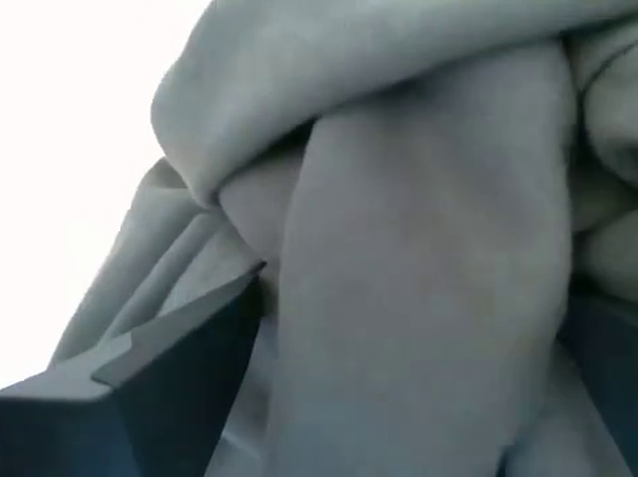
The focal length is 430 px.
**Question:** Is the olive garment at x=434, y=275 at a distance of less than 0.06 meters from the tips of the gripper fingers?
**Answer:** yes

